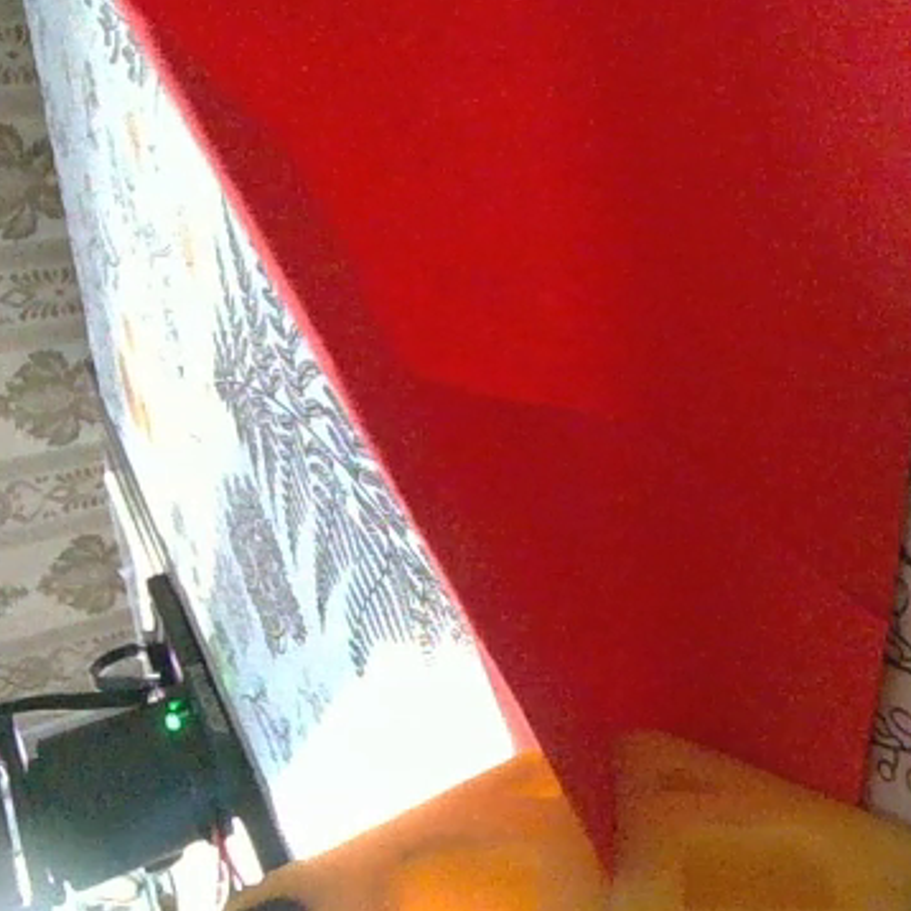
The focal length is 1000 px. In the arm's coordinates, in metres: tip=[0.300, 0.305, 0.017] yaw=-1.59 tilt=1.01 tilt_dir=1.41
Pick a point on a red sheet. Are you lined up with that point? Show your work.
Red sheet: at (568, 85)
Where the gripper would land if lowered straight down: (675, 752)
Gap right in the picture ≈ 0.001 m
Gap up in the picture ≈ 0.063 m
Picture right, in the arm's axes = (cos(yaw), sin(yaw)) = (cos(-1.59), sin(-1.59)) = (-0.019, -1.000)
Picture up, in the arm's axes = (-sin(yaw), cos(yaw)) = (1.000, -0.019)
Move = gap right × picture right + gap up × picture up = 0.001 × (-0.019, -1.000) + 0.063 × (1.000, -0.019) = (0.063, -0.002) m
Goal = tip + move = (0.300, 0.305) + (0.063, -0.002) = (0.363, 0.303) m
Length of the move = √(0.063² + (-0.002)²) = 0.063 m
Lined up (within 0.02 m)? 0.063 ≥ 0.02, so no
